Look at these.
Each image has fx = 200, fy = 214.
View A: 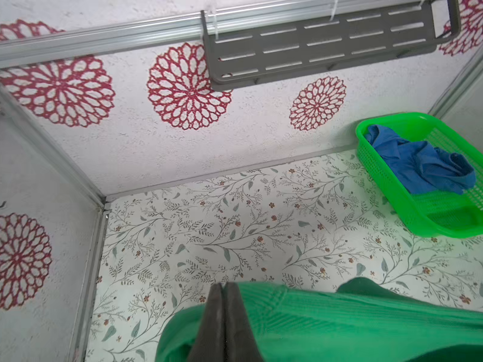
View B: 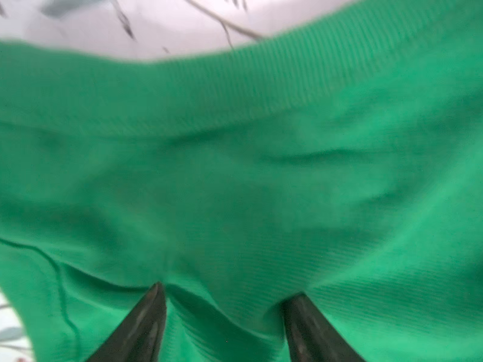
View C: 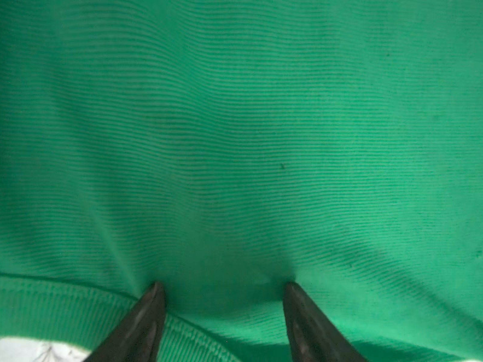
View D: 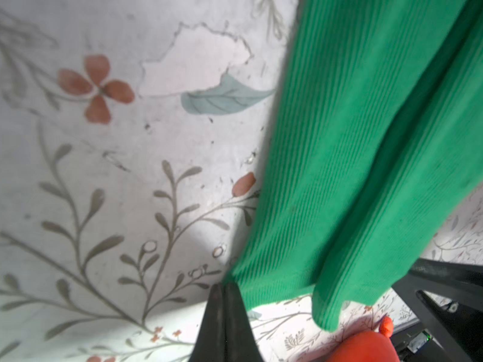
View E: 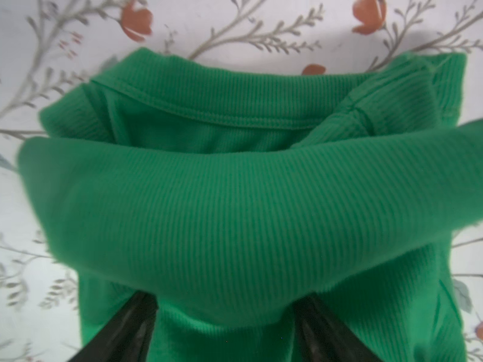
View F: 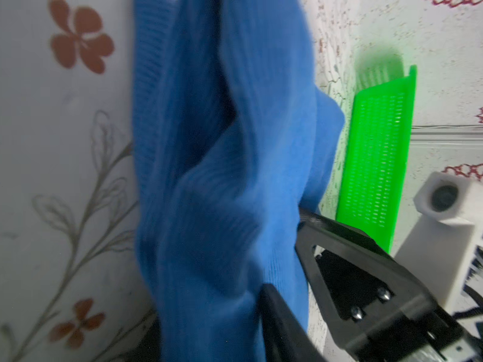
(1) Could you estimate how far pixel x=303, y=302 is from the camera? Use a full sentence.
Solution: The range from the camera to pixel x=303, y=302 is 147 mm.
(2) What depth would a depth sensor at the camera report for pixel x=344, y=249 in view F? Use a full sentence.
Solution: Pixel x=344, y=249 in view F sits 141 mm from the camera.
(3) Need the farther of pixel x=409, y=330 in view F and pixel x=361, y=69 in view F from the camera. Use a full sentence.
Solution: Ranking pixel x=409, y=330 in view F and pixel x=361, y=69 in view F by depth, the farther comes out as pixel x=361, y=69 in view F.
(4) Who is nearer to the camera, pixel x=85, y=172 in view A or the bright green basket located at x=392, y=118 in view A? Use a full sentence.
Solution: Between pixel x=85, y=172 in view A and the bright green basket located at x=392, y=118 in view A, the lens is nearest to pixel x=85, y=172 in view A.
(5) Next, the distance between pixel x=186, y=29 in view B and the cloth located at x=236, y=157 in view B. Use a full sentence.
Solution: From pixel x=186, y=29 in view B to the cloth located at x=236, y=157 in view B it is 52 mm.
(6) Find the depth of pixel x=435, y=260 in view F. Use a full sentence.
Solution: Looking through the camera, pixel x=435, y=260 in view F is about 156 mm away.
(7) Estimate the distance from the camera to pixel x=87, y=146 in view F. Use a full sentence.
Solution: The depth at pixel x=87, y=146 in view F is 57 mm.
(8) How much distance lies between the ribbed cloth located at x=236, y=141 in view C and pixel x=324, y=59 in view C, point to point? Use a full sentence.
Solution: The ribbed cloth located at x=236, y=141 in view C and pixel x=324, y=59 in view C sit about 45 mm from each other.
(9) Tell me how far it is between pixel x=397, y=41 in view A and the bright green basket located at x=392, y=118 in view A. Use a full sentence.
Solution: The distance from pixel x=397, y=41 in view A to the bright green basket located at x=392, y=118 in view A is 313 mm.
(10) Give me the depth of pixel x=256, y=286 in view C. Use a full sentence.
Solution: The distance between the camera and pixel x=256, y=286 in view C comes out to 93 mm.
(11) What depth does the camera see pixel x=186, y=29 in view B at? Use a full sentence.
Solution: As far as I can tell, pixel x=186, y=29 in view B is 80 mm from the camera.
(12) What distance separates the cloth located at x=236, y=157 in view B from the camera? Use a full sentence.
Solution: The distance between the camera and the cloth located at x=236, y=157 in view B comes out to 84 mm.
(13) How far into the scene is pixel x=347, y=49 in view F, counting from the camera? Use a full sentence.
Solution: The distance between the camera and pixel x=347, y=49 in view F comes out to 342 mm.
